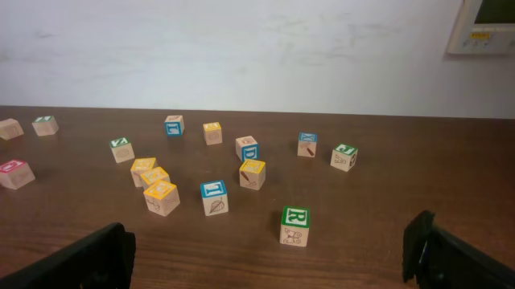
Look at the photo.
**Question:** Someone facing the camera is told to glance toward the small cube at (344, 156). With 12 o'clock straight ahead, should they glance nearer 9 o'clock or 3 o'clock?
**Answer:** 9 o'clock

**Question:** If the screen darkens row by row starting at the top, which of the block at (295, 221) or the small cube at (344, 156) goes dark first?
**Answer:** the small cube

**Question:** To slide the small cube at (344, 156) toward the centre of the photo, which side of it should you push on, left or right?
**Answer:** right

